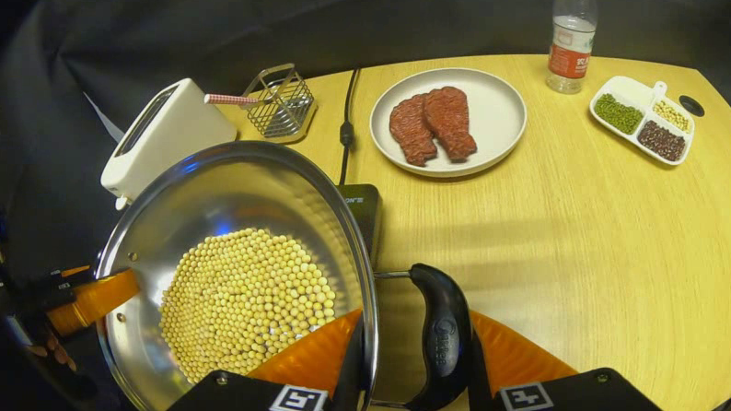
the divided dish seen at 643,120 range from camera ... 25 centimetres
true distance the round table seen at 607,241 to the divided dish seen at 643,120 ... 21 centimetres
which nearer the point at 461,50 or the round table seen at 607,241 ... the round table seen at 607,241
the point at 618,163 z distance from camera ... 26 centimetres
